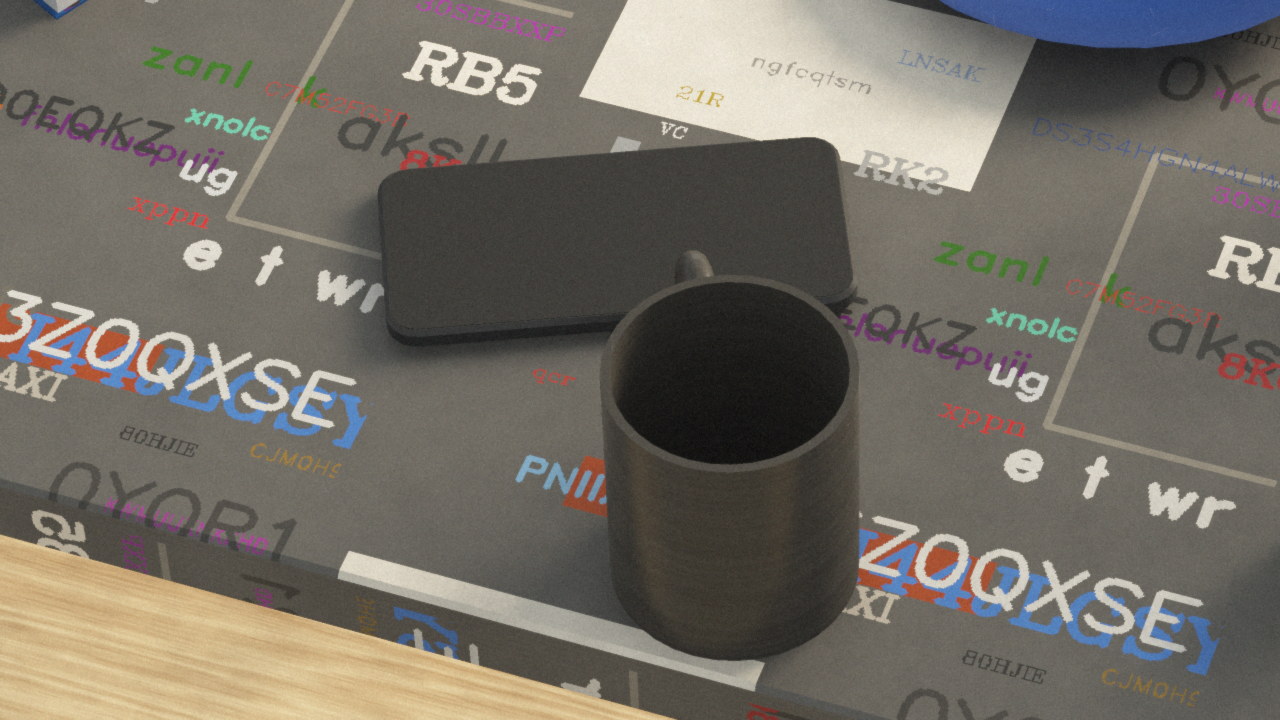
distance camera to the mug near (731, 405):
1.69 m
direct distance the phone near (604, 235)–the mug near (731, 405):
0.11 m
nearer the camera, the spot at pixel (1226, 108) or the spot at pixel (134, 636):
the spot at pixel (1226, 108)
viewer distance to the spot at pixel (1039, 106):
1.82 m
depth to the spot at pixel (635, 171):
1.79 m
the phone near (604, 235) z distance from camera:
1.78 m
